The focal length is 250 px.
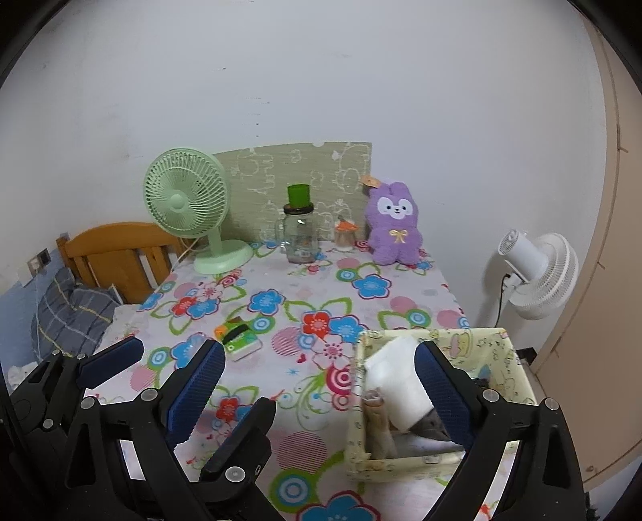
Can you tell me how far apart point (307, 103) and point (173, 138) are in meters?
0.416

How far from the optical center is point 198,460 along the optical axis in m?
0.213

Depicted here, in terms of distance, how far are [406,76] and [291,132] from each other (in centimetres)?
34.8

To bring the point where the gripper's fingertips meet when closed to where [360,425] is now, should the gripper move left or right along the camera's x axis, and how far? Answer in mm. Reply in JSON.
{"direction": "right", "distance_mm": 34}

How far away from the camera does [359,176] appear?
62.4 cm

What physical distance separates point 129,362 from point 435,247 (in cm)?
78.1

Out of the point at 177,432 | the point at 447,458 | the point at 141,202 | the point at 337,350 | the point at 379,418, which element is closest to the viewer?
the point at 177,432

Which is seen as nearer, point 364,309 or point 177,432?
point 177,432

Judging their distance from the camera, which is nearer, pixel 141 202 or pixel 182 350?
pixel 182 350

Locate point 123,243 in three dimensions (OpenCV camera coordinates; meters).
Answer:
(-0.755, -0.120, 0.729)

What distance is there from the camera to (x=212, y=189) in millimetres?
448

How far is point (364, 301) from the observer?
0.472m

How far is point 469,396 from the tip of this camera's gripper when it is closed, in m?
0.081

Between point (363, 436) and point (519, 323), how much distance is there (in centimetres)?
117.7

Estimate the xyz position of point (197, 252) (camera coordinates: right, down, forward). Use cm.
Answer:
(-38.0, -7.0, 70.5)

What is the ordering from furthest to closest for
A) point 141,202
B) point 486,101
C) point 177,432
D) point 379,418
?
point 141,202, point 486,101, point 379,418, point 177,432

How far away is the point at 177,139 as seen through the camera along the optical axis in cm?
57.2

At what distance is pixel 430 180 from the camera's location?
60.9 centimetres

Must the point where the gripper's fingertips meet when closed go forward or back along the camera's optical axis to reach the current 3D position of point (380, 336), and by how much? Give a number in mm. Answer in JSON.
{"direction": "forward", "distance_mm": 135}

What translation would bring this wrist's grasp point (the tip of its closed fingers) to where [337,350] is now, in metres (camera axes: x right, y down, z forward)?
(0.028, 0.082, 0.243)

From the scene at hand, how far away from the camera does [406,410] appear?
0.209 m

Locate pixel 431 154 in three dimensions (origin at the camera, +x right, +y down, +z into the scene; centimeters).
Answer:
(30.6, -33.0, 56.8)

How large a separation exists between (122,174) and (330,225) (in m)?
0.767

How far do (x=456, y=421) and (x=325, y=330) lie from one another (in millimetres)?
348

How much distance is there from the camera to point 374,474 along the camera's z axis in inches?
5.51

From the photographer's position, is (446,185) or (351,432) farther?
(446,185)

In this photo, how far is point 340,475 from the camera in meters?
0.207
